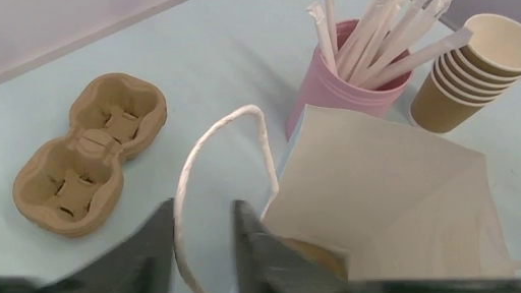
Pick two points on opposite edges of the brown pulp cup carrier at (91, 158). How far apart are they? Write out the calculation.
Actual span ≈ 21.3 cm
Edge pixels: (39, 225), (150, 84)
Span in pixels = √((150 - 39)² + (225 - 84)²) = 179 px
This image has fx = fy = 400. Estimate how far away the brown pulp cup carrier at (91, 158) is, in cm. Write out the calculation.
Distance from the camera = focal length · actual span / span in pixels = 400 · 21.3 / 179 = 47.6 cm
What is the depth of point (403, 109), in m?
0.582
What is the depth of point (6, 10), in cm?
52.9
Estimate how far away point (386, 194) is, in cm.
30.5
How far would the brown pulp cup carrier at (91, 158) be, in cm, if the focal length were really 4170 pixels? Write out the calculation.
Distance from the camera = focal length · actual span / span in pixels = 4170 · 21.3 / 179 = 496.2 cm
